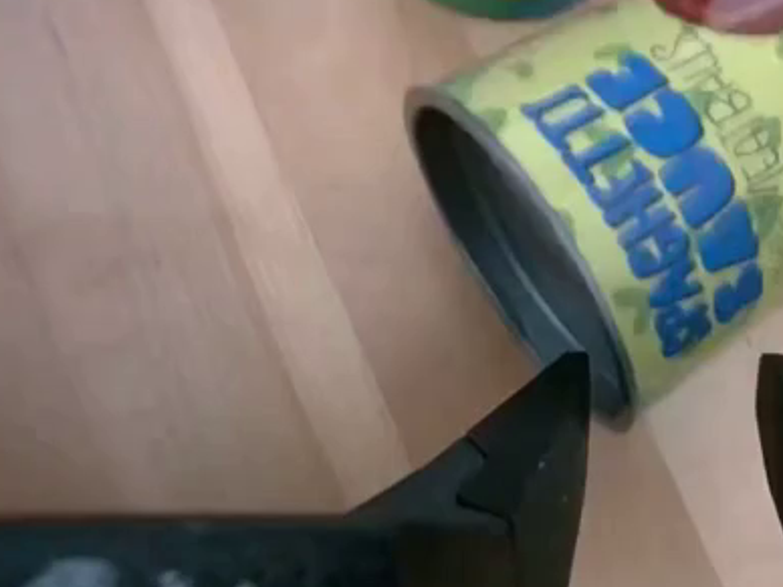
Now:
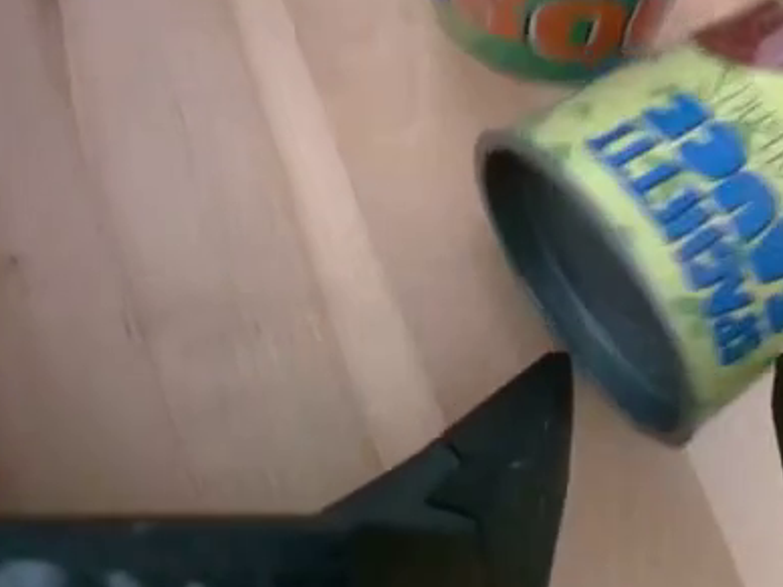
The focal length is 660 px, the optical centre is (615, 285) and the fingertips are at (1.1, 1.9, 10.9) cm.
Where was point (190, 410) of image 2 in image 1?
[88, 352]
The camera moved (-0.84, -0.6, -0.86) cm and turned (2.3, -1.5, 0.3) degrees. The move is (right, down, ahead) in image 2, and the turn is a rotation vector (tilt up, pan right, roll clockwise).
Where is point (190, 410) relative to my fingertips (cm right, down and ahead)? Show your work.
Match in image 1: (88, 352)
Lens distortion: small
Corrected for the turn = (88, 352) rotated by (-2.3, 1.5, -0.3) degrees = (114, 380)
Parallax in x = 114 - 190 = -76 px
Pixels from centre = 114 - 615 = -501 px
Depth = (focal length · move right - pixels from centre · move ahead) / parallax = (660 · (-0.84) - (-501) · (-0.86)) / (-76) = (-554.4 - 430.86) / (-76) = -985.26 / (-76) = 13.0 cm
Right of the camera = (x - centre x) · depth / focal length = (190 - 615) · 13.0 / 660 = -8.4 cm
Down from the camera = (y - centre y) · depth / focal length = (410 - 285) · 13.0 / 660 = 2.5 cm
Offset = (right, down, depth) - fingertips = (-8.4, 2.5, 13.0) - (1.1, 1.9, 10.9) = (-9.5, 0.6, 2.1) cm
Would closing now pinch that exact spot? no
